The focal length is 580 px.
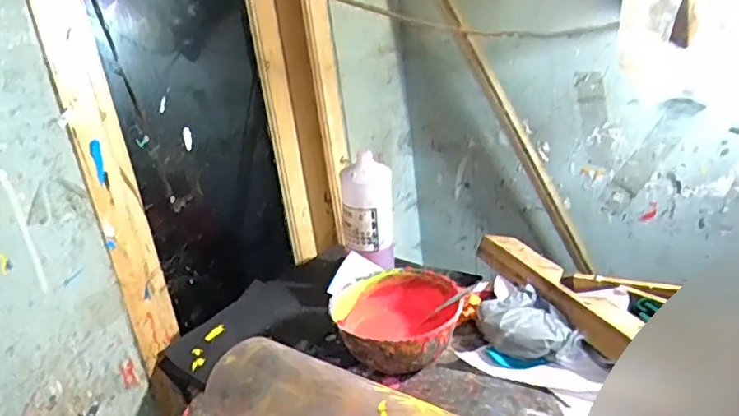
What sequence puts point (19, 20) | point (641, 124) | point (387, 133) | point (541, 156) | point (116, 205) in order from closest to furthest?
point (19, 20) → point (116, 205) → point (641, 124) → point (541, 156) → point (387, 133)

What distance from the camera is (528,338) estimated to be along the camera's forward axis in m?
0.74

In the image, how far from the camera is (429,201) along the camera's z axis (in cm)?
129.7

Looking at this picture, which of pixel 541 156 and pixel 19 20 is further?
pixel 541 156

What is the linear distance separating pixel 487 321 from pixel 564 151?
438 mm

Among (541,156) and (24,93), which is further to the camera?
(541,156)

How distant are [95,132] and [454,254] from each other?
2.442 feet

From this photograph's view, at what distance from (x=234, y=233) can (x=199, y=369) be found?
31.0 centimetres

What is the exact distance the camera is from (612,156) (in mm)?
1024

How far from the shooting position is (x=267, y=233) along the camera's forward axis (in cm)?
111.0

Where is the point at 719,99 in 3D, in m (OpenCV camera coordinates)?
(0.545, -0.170, 0.904)

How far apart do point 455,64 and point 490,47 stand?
9.8cm

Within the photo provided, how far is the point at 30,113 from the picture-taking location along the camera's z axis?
0.66 meters

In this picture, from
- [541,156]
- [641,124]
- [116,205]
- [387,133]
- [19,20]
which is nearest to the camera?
[19,20]

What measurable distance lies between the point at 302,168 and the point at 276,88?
0.16 meters

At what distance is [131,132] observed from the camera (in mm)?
845

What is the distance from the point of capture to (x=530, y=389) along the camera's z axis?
0.70 meters

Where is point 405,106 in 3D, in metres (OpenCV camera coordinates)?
(0.074, -0.210, 1.198)

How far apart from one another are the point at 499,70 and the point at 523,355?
21.59 inches

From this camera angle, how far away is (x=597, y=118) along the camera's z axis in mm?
985

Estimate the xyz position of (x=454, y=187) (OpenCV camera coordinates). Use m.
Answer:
(0.184, -0.045, 1.256)

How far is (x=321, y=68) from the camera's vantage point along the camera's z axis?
1.03 m

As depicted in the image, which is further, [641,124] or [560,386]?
[641,124]
